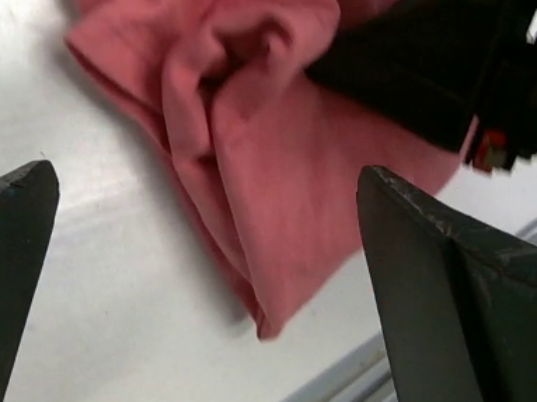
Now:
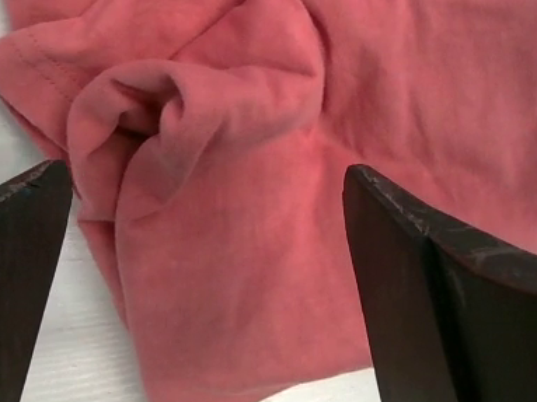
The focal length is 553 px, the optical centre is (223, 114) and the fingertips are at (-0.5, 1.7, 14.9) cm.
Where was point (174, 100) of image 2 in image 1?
[269, 33]
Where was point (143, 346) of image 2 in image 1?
[253, 248]
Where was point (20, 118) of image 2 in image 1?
[108, 85]
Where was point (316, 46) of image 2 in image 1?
out of view
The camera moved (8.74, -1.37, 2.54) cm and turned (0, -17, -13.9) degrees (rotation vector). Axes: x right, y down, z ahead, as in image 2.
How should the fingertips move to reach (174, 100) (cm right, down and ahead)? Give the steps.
In image 1: (269, 33)
Lens distortion: small
With the camera's turn undone = (269, 33) rotated by (0, 17, 13.9) degrees = (462, 62)
Disparity in x = 462 − 174 = 288 px
Pixels from centre = 462 − 223 = 239 px
Depth = (focal length × move right − pixels from centre × move ahead) ÷ disparity = (553 × 8.74 − 239 × 2.54) ÷ 288 = (4833.22 − 607.06) ÷ 288 = 4226.16 ÷ 288 = 14.7 cm
Right of the camera = (x − centre x) × depth ÷ focal length = (174 − 223) × 14.7 ÷ 553 = -1.3 cm
Down from the camera = (y − centre y) × depth ÷ focal length = (100 − 114) × 14.7 ÷ 553 = -0.4 cm
Offset = (right, down, depth) − fingertips = (-1.3, -0.4, 14.7) − (-0.5, 1.7, 14.9) = (-0.8, -2.1, -0.2) cm
Would closing now pinch that exact spot? maybe
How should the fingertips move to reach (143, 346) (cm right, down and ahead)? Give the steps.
In image 1: (253, 248)
Lens distortion: small
With the camera's turn undone = (253, 248) rotated by (0, 17, 13.9) degrees = (388, 279)
Disparity in x = 388 − 143 = 245 px
Pixels from centre = 388 − 223 = 165 px
Depth = (focal length × move right − pixels from centre × move ahead) ÷ disparity = (553 × 8.74 − 165 × 2.54) ÷ 245 = (4833.22 − 419.1) ÷ 245 = 4414.12 ÷ 245 = 18.0 cm
Right of the camera = (x − centre x) × depth ÷ focal length = (143 − 223) × 18.0 ÷ 553 = -2.6 cm
Down from the camera = (y − centre y) × depth ÷ focal length = (346 − 114) × 18.0 ÷ 553 = 7.6 cm
Offset = (right, down, depth) − fingertips = (-2.6, 7.6, 18.0) − (-0.5, 1.7, 14.9) = (-2.1, 5.9, 3.1) cm
Would closing now pinch that exact spot? no
